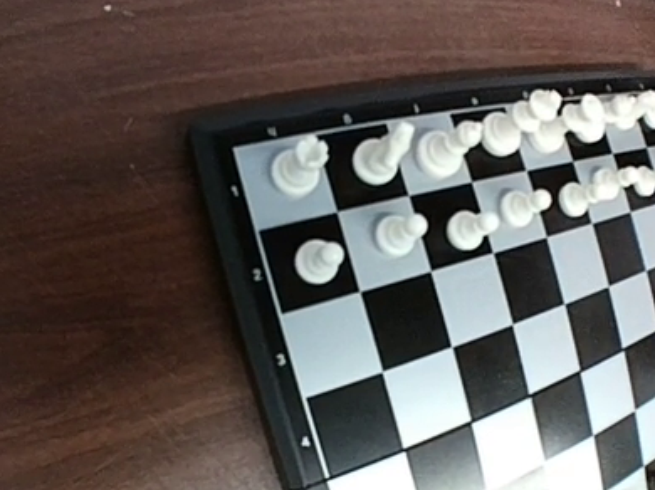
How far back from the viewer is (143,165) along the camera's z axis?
0.697 ft

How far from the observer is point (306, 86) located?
239mm

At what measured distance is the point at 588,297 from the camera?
246mm

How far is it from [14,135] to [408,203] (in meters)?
0.16

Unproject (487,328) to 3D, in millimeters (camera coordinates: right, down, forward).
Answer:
(67, 34, 226)

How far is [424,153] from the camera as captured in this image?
0.22 m

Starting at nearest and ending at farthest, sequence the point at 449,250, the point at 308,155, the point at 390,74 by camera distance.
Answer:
the point at 308,155 → the point at 449,250 → the point at 390,74

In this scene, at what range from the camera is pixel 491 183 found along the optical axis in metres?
0.24

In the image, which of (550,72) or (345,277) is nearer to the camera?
(345,277)

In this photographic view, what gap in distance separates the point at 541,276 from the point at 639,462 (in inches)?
4.49

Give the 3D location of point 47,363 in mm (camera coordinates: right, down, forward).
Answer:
(-104, 43, 189)

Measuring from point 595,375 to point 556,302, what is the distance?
0.04m

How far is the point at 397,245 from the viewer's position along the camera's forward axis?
0.21 meters

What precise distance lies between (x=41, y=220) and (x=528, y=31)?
0.856 feet

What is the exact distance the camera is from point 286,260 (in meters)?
0.21

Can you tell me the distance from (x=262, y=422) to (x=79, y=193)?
11.2 centimetres

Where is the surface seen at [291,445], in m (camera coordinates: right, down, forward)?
(-0.013, 0.072, 0.196)

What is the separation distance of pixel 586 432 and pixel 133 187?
0.739 ft

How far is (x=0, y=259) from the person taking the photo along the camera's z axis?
19.0 centimetres

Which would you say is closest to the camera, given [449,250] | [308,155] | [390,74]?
[308,155]

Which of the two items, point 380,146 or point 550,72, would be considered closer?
point 380,146

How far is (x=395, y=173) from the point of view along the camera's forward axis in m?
0.22

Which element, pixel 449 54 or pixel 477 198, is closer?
pixel 477 198
